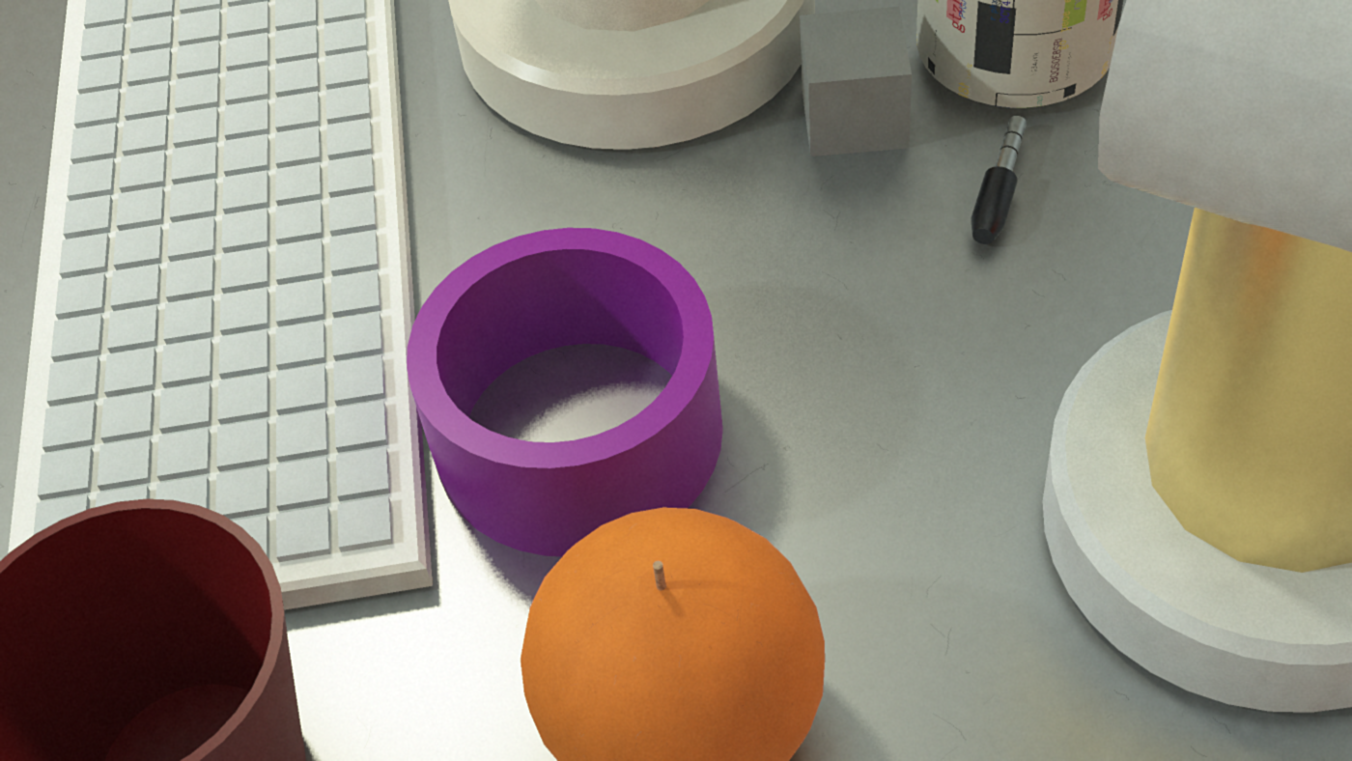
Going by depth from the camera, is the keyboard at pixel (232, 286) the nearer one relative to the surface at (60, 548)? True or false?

False

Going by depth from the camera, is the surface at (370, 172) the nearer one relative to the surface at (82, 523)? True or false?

False

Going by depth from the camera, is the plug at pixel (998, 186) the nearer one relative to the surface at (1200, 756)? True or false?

False

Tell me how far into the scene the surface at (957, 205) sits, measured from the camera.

Its depth is about 64 cm.

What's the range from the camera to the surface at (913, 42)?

Around 69 cm.

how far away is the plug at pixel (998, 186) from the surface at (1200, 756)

I'd say 21 cm.

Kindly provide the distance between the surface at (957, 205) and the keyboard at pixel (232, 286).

It comes to 25 cm.

